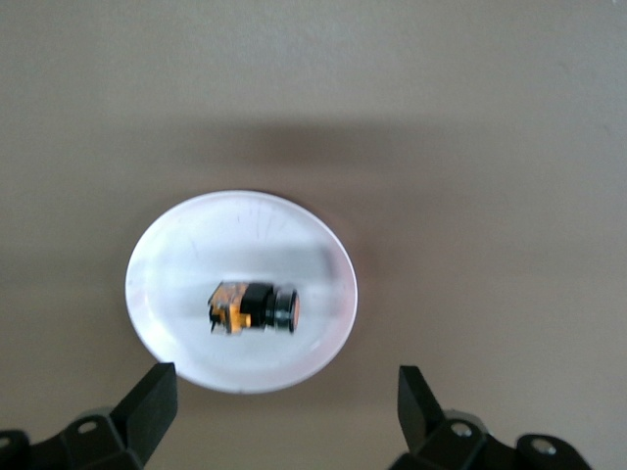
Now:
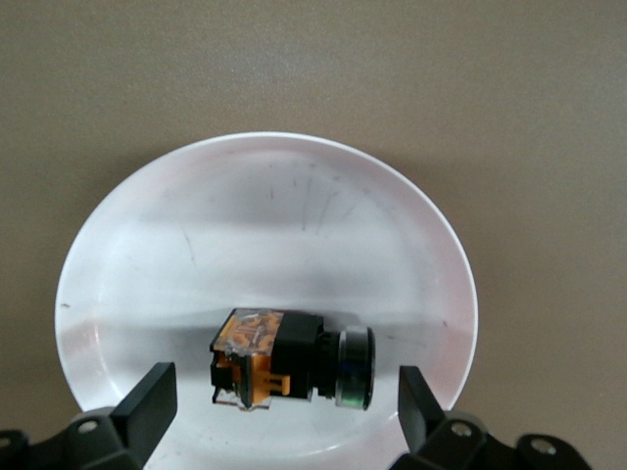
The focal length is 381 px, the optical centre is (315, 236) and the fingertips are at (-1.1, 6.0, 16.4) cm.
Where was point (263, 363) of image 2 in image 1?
[235, 311]
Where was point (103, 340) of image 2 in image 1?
[150, 300]
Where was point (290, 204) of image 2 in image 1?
[249, 223]
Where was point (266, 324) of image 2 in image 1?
[239, 289]
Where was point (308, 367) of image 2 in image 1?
[258, 312]
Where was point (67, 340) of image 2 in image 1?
[131, 300]
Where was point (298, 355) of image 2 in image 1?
[253, 306]
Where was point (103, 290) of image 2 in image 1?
[149, 273]
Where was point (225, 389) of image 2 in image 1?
[217, 325]
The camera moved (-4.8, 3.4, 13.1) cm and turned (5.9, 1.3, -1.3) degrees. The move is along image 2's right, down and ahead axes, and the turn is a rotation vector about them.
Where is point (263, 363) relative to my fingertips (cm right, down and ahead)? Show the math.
Same point in image 1: (235, 311)
Lens distortion: small
Without the rotation = (235, 311) rotated by (-5.9, -1.3, 1.3) degrees = (222, 351)
Parallax in x = 222 − 263 = -41 px
Pixels from centre = 222 − 315 = -93 px
Depth = (focal length × move right − pixels from centre × move ahead) ÷ parallax = (381 × (-4.8) − (-93) × 13.1) ÷ (-41) = (-1828.8 − (-1218.3)) ÷ (-41) = -610.5 ÷ (-41) = 14.9 cm
Right of the camera = (x − centre x) × depth ÷ focal length = (263 − 315) × 14.9 ÷ 381 = -2.0 cm
Down from the camera = (y − centre y) × depth ÷ focal length = (363 − 236) × 14.9 ÷ 381 = 5.0 cm
From the fingertips = (right, down, depth) − fingertips = (-2.0, 5.0, 14.9) − (-1.1, 6.0, 16.4) = (-0.9, -1.0, -1.5) cm
Between the fingers? maybe
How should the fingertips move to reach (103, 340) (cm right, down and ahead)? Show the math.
Same point in image 1: (150, 300)
Lens distortion: small
Without the rotation = (150, 300) rotated by (-5.9, -1.3, 1.3) degrees = (134, 338)
Parallax in x = 134 − 103 = 31 px
Pixels from centre = 134 − 315 = -181 px
Depth = (focal length × move right − pixels from centre × move ahead) ÷ parallax = (381 × (-4.8) − (-181) × 13.1) ÷ 31 = (-1828.8 − (-2371.1)) ÷ 31 = 542.3 ÷ 31 = 17.5 cm
Right of the camera = (x − centre x) × depth ÷ focal length = (103 − 315) × 17.5 ÷ 381 = -9.7 cm
Down from the camera = (y − centre y) × depth ÷ focal length = (340 − 236) × 17.5 ÷ 381 = 4.8 cm
From the fingertips = (right, down, depth) − fingertips = (-9.7, 4.8, 17.5) − (-1.1, 6.0, 16.4) = (-8.6, -1.2, 1.1) cm
Between the fingers? no
